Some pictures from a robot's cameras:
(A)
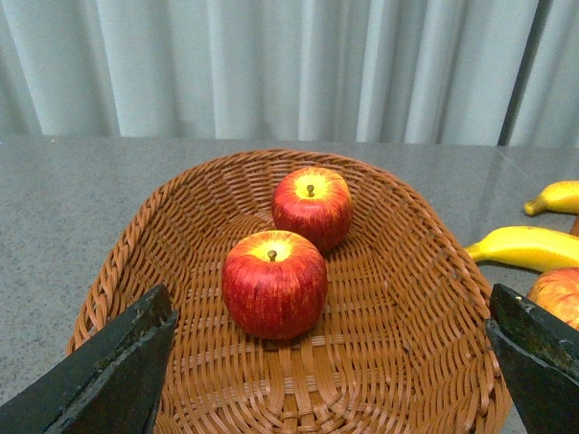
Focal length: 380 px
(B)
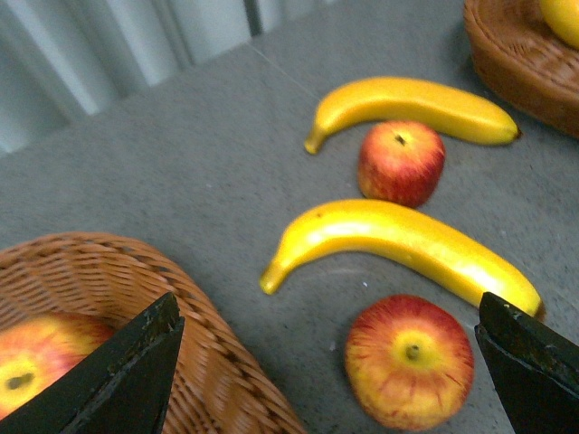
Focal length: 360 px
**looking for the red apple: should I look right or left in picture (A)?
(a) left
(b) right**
b

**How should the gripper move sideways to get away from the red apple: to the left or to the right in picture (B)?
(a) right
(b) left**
a

